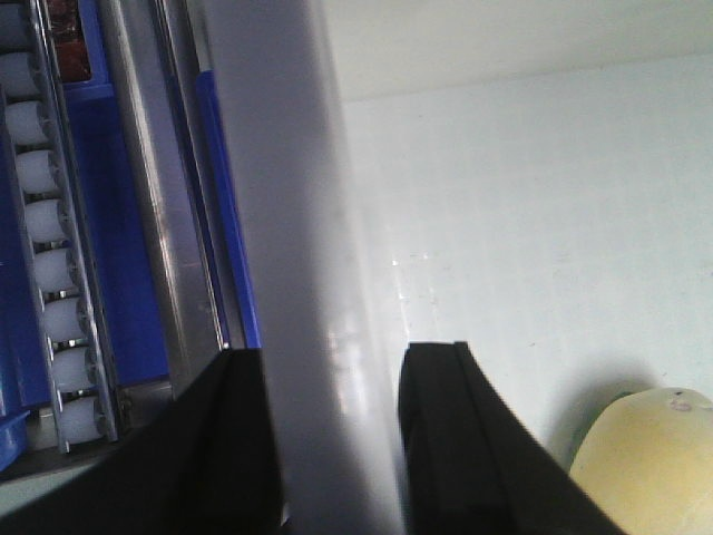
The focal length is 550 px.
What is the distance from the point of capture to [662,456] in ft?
0.83

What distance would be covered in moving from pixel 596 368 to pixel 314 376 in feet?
0.92

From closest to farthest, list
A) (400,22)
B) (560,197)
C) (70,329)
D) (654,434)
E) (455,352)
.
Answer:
1. (455,352)
2. (400,22)
3. (654,434)
4. (560,197)
5. (70,329)

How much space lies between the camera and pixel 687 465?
247 millimetres

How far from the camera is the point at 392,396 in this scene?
73 millimetres

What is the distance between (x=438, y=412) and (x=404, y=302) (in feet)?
0.68

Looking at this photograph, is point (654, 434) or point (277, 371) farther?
point (654, 434)

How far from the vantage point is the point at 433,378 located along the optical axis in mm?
97

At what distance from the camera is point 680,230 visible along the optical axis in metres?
0.32

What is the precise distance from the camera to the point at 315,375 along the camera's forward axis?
70mm

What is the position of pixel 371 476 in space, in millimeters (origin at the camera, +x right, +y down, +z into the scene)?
(4, 30, 72)

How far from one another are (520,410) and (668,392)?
0.07m

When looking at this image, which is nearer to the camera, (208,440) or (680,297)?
(208,440)

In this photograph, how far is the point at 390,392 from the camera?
0.07m

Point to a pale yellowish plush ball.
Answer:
(646, 461)

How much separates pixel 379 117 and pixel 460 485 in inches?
9.54

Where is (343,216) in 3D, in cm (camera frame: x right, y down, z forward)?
(0.0, -0.3, 7.1)

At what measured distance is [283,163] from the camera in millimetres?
71
